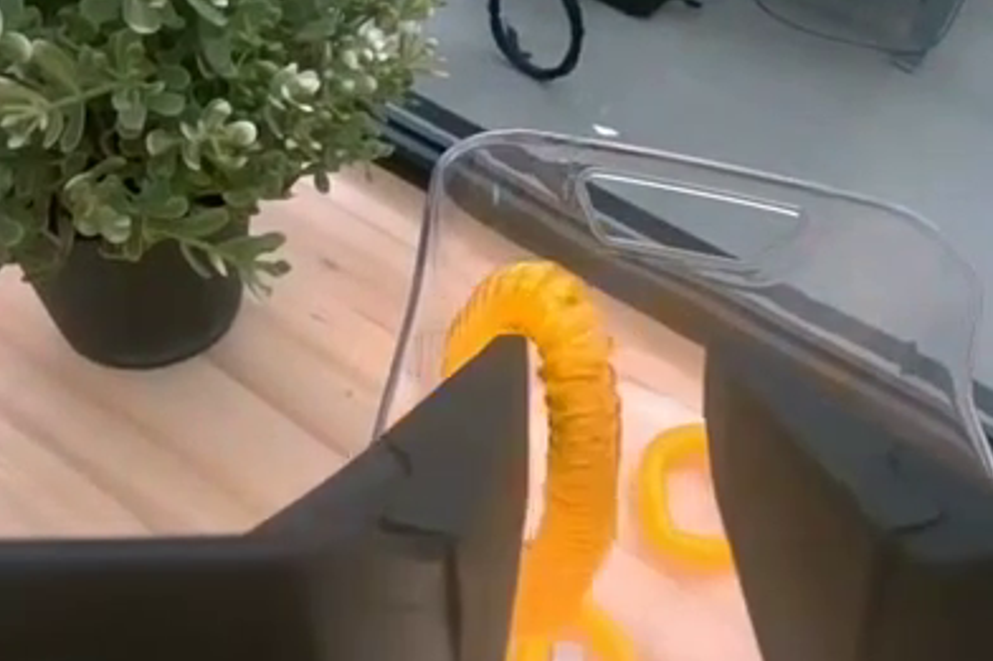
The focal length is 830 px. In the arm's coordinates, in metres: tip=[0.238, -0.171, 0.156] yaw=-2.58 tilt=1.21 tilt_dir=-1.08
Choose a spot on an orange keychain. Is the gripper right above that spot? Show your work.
Orange keychain: pixel (566, 401)
Going straight down, the gripper lands at: (623, 371)
Offset right in the image ≈ -0.008 m
Offset up in the image ≈ -0.005 m
Image right, in the arm's axes = (cos(yaw), sin(yaw)) = (cos(-2.58), sin(-2.58)) = (-0.846, -0.533)
Image up, in the arm's axes = (-sin(yaw), cos(yaw)) = (0.533, -0.846)
Move = offset right × image right + offset up × image up = -0.008 × (-0.846, -0.533) + (-0.005) × (0.533, -0.846) = (0.004, 0.008) m
New position = tip + move = (0.238, -0.171) + (0.004, 0.008) = (0.242, -0.163) m
Length of the move = √(0.004² + 0.008²) = 0.009 m
Lined up (within 0.02 m)? 0.009 < 0.02, so yes
